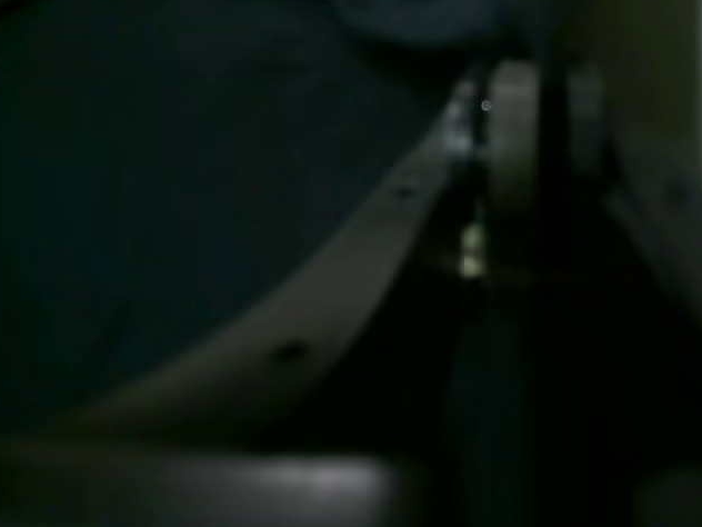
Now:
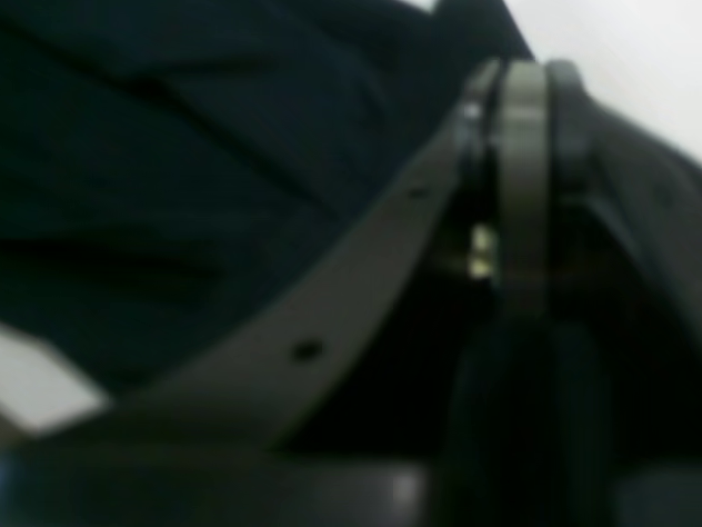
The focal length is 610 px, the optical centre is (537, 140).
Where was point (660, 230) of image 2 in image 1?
on the gripper
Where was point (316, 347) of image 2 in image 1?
on the gripper
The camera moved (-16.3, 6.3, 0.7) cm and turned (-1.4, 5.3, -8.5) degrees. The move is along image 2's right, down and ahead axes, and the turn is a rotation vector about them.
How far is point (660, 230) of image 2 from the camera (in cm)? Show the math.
Same point in image 1: it moves with the camera, so can't triangulate
Estimated depth ≈ 7.7 cm
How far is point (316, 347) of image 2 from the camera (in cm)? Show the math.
Same point in image 1: it moves with the camera, so can't triangulate
Estimated depth ≈ 5.9 cm
